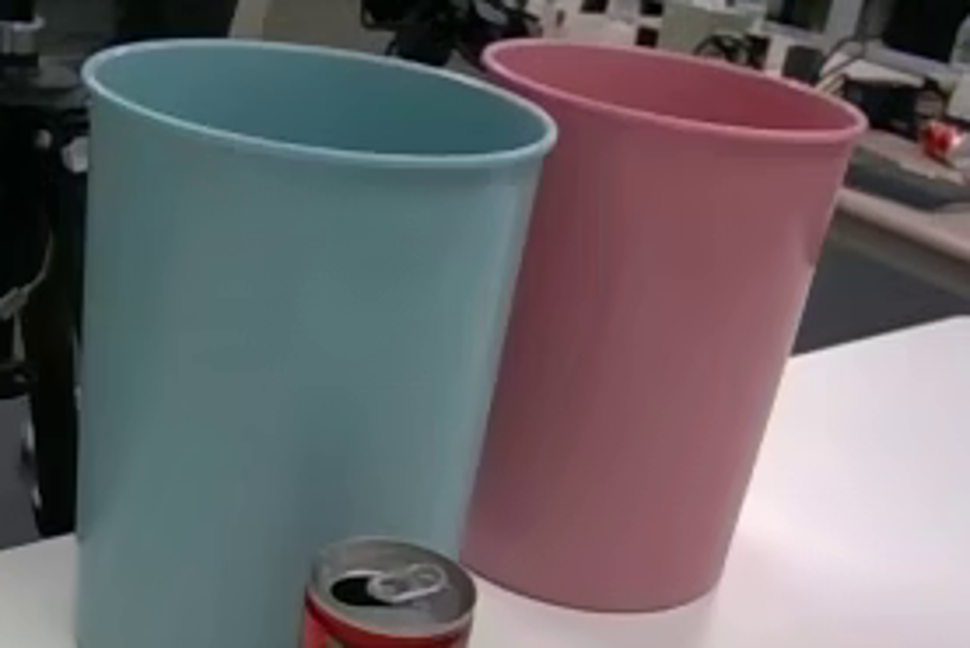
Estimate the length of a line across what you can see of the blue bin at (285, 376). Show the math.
Real size ≈ 14.5 cm
Edges: (82, 387), (492, 395)
Size in pixels = sqrt((492 - 82)^2 + (395 - 387)^2) = 410 px
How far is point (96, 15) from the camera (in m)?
6.131
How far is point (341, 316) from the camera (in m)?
0.431
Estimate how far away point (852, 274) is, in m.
3.599
